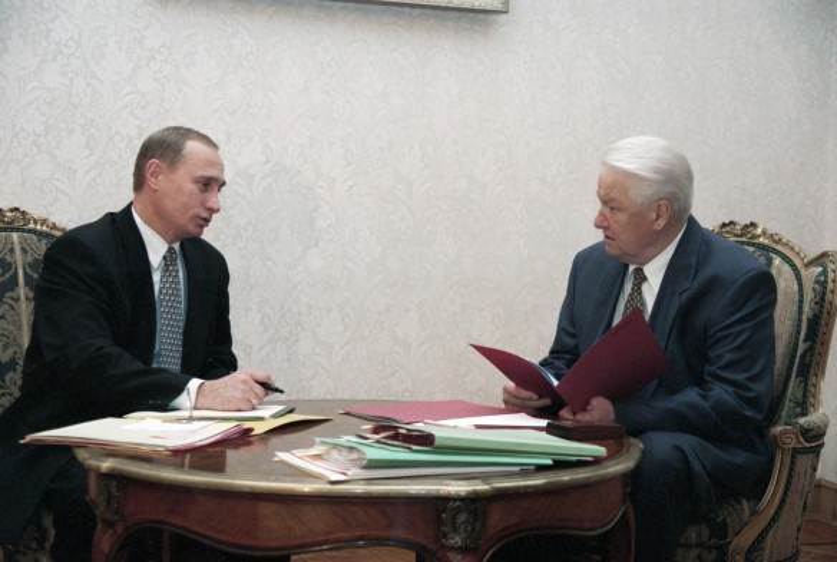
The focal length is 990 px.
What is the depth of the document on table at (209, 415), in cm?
218.2
